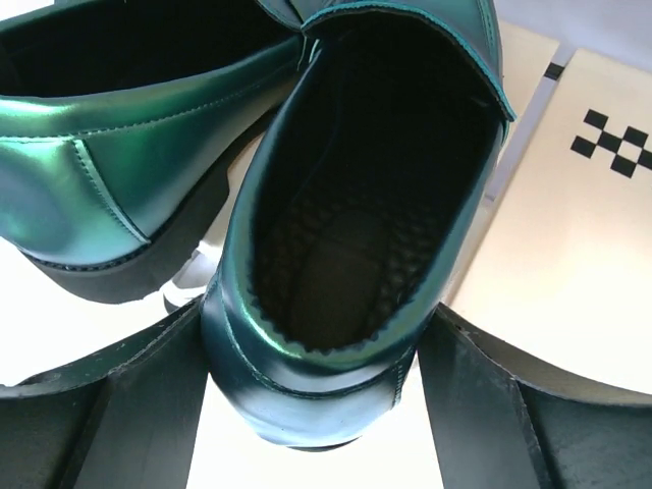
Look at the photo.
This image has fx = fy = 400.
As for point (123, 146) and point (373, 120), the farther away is point (373, 120).
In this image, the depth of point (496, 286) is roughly 19.6 cm.
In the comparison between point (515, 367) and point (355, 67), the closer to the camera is point (515, 367).
